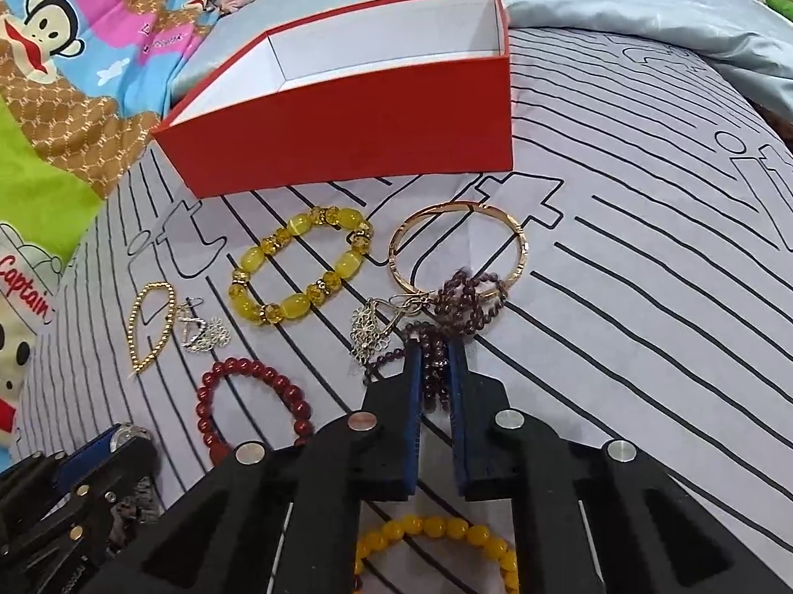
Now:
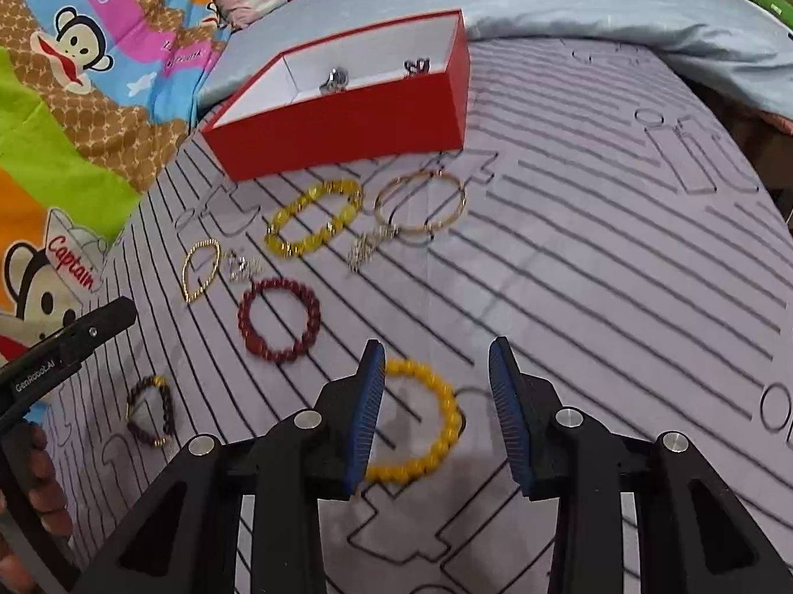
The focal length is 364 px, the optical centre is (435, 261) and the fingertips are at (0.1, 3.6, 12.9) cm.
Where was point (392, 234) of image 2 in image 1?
[418, 303]
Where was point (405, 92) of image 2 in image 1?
[430, 81]
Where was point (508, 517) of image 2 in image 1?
out of view
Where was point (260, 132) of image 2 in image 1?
[232, 130]
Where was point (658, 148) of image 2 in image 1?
[749, 186]
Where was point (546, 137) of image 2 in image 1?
[621, 161]
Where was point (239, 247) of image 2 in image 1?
[198, 298]
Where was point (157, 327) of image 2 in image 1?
[104, 394]
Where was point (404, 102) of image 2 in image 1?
[428, 94]
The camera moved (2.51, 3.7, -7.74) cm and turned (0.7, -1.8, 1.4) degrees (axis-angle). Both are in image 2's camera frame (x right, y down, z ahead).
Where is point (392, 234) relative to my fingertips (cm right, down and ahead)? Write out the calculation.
Match in image 1: (418, 303)
Lens distortion: small
Corrected for the turn = (418, 303) rotated by (-0.7, 1.8, -1.4) degrees = (431, 308)
Parallax in y = 308 - 234 = 74 px
Pixels from centre = 308 - 261 = 47 px
Depth = (focal length * move down - pixels from centre * move ahead) / parallax = (364 * 3.7 - 47 * (-7.74)) / 74 = (1346.8 - (-363.78)) / 74 = 1710.58 / 74 = 23.1 cm
Right of the camera = (x - centre x) * depth / focal length = (392 - 435) * 23.1 / 364 = -2.7 cm
Down from the camera = (y - centre y) * depth / focal length = (234 - 261) * 23.1 / 364 = -1.7 cm
Offset = (right, down, depth) - fingertips = (-2.7, -1.7, 23.1) - (0.1, 3.6, 12.9) = (-2.8, -5.3, 10.2) cm
Between the fingers? no
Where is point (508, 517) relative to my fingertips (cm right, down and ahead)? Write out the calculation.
Match in image 1: out of view, so can't triangulate
Estimated depth ≈ 12.2 cm
Right of the camera ≈ 3.1 cm
Down from the camera ≈ 10.7 cm
Offset = (right, down, depth) - fingertips = (3.1, 10.7, 12.2) - (0.1, 3.6, 12.9) = (3.0, 7.1, -0.7) cm
Between the fingers? no
